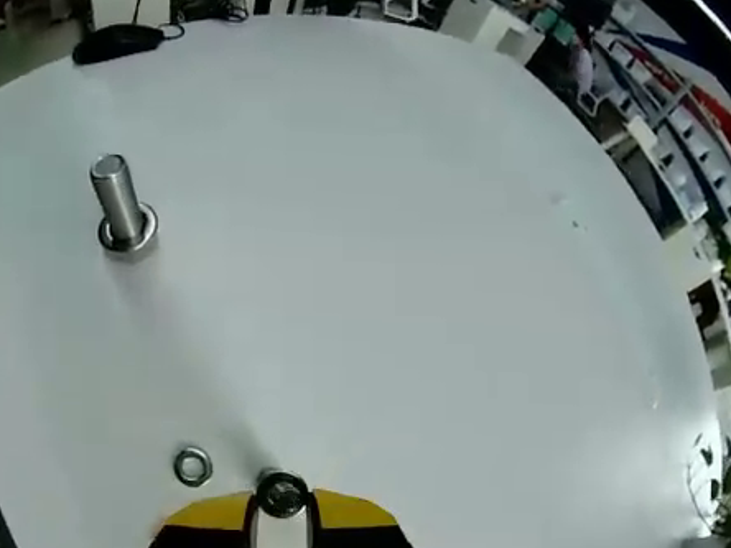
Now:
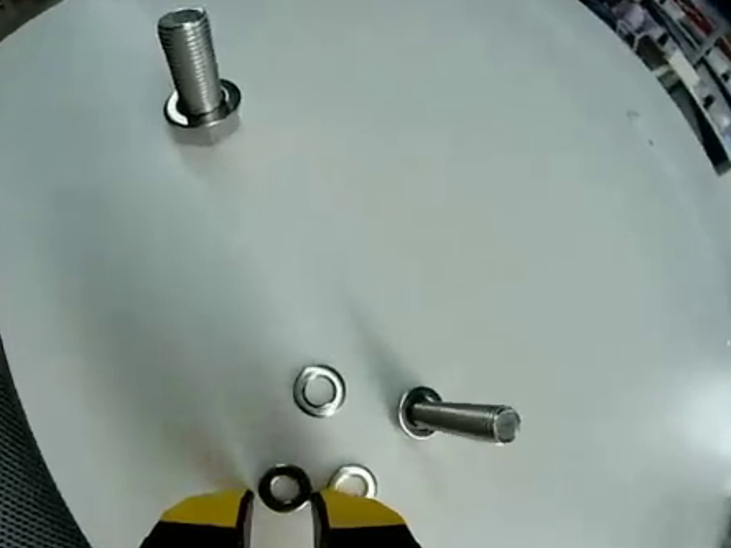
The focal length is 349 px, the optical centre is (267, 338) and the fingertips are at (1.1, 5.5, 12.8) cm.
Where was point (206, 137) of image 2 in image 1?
[129, 257]
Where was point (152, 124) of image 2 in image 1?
[91, 234]
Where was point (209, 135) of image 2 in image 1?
[132, 256]
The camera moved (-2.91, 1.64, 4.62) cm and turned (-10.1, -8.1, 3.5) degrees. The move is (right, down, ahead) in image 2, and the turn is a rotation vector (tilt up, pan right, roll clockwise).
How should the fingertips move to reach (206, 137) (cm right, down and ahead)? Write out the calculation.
Match in image 1: (129, 257)
Lens distortion: too large to triangulate
Depth ≈ 13.8 cm
Right of the camera ≈ -2.8 cm
Down from the camera ≈ -9.2 cm
Offset = (right, down, depth) − fingertips = (-2.8, -9.2, 13.8) − (1.1, 5.5, 12.8) = (-3.9, -14.7, 1.0) cm
Between the fingers? no
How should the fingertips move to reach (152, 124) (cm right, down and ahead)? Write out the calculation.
Match in image 1: (91, 234)
Lens distortion: too large to triangulate
Depth ≈ 14.9 cm
Right of the camera ≈ -6.0 cm
Down from the camera ≈ -11.2 cm
Offset = (right, down, depth) − fingertips = (-6.0, -11.2, 14.9) − (1.1, 5.5, 12.8) = (-7.1, -16.7, 2.1) cm
Between the fingers? no
